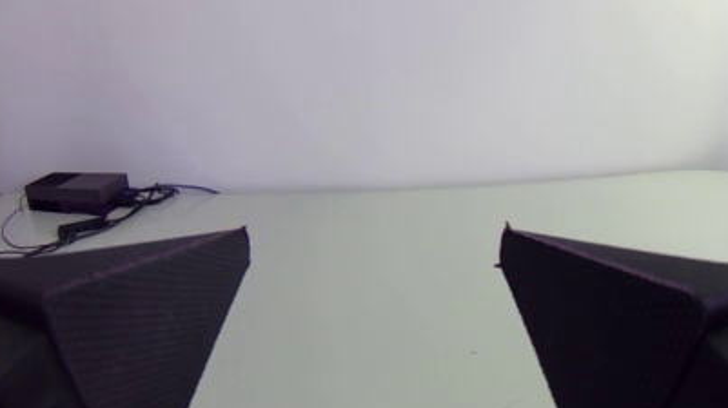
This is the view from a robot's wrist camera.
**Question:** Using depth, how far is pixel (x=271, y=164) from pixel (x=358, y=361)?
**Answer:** 527 mm

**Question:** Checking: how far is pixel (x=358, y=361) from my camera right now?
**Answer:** 378 mm

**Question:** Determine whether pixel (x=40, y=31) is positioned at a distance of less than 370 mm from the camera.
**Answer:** no

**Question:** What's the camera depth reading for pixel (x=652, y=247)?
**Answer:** 503 mm

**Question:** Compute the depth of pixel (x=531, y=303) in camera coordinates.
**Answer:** 95 mm

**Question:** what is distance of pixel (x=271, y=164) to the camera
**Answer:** 816 mm

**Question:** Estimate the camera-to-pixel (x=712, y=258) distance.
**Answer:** 439 mm

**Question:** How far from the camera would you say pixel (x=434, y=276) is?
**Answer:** 517 mm

